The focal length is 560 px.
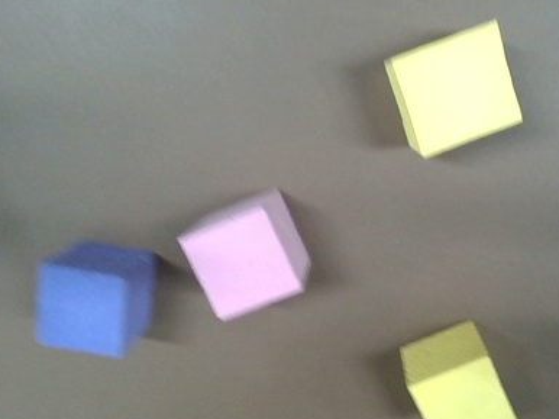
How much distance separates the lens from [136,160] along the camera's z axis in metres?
0.424

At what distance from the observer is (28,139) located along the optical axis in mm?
431

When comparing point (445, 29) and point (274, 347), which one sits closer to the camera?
point (445, 29)

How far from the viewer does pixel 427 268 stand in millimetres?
413

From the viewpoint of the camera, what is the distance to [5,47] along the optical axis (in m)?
0.418

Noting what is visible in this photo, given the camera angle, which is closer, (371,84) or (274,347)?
(371,84)

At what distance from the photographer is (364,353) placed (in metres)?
0.435

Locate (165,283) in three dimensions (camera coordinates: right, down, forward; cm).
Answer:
(-8.7, 5.8, 44.3)

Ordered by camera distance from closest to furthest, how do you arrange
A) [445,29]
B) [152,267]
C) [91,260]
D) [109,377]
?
[445,29] → [91,260] → [152,267] → [109,377]

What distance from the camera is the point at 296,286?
0.362 metres

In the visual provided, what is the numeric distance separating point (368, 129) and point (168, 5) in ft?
0.519

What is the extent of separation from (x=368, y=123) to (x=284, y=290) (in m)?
0.131

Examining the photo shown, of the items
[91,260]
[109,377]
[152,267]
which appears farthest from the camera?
[109,377]

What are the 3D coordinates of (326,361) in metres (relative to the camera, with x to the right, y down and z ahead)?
(0.038, 0.121, 0.440)

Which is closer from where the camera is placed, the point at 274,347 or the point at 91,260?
the point at 91,260

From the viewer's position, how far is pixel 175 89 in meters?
0.408

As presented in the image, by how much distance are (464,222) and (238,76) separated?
192 mm

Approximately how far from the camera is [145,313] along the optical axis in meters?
0.435

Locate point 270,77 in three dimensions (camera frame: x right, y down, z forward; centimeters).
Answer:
(-0.6, -9.0, 39.8)

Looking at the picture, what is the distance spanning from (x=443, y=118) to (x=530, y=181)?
0.107 metres

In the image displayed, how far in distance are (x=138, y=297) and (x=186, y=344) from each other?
6.7cm

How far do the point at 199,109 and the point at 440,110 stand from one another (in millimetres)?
172

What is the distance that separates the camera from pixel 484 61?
12.58 inches
